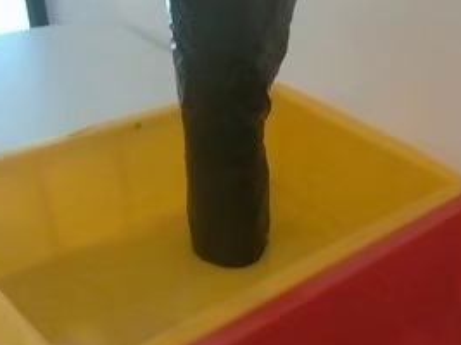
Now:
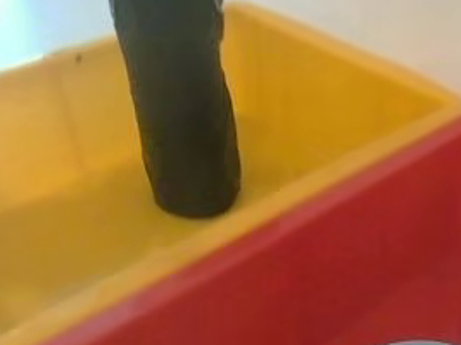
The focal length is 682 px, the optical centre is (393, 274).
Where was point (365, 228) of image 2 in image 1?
[386, 284]
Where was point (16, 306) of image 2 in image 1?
[78, 337]
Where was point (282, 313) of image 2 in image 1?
out of view
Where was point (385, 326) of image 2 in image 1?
out of view
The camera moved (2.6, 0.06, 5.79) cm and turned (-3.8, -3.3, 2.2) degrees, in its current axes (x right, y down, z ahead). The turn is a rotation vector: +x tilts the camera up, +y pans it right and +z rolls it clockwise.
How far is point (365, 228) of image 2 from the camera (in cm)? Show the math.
Same point in image 1: (386, 284)
Lens distortion: small
Without the rotation = (386, 284) rotated by (3.8, 3.3, -2.2) degrees = (425, 238)
Disparity in x = 425 - 365 = 60 px
Pixels from centre = 425 - 393 = 32 px
Depth = (focal length × move right - pixels from centre × move ahead) / disparity = (682 × 2.6 - 32 × 5.79) / 60 = (1773.2 - 185.28) / 60 = 1587.92 / 60 = 26.5 cm
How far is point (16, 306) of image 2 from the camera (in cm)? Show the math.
Same point in image 1: (78, 337)
Lens distortion: small
Without the rotation = (78, 337) rotated by (3.8, 3.3, -2.2) degrees = (127, 302)
Disparity in x = 127 - 16 = 111 px
Pixels from centre = 127 - 393 = -266 px
Depth = (focal length × move right - pixels from centre × move ahead) / disparity = (682 × 2.6 - (-266) × 5.79) / 111 = (1773.2 - (-1540.14)) / 111 = 3313.34 / 111 = 29.8 cm
